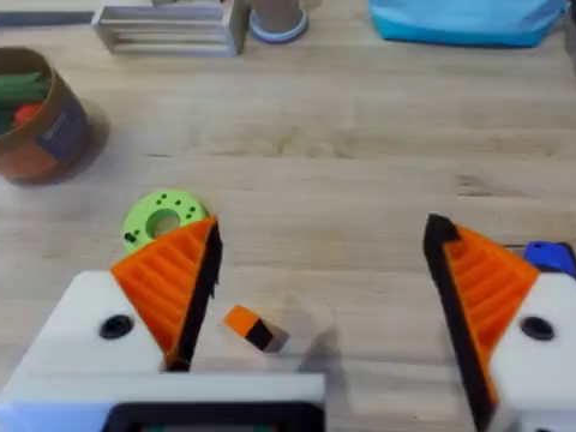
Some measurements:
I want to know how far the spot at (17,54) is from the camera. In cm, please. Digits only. 51.4
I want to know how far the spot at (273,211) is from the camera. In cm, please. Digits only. 48.9
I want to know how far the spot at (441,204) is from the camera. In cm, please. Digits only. 46.8
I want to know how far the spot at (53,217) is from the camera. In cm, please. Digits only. 52.0
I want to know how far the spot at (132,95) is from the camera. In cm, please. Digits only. 58.9
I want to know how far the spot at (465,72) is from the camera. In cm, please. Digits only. 54.2
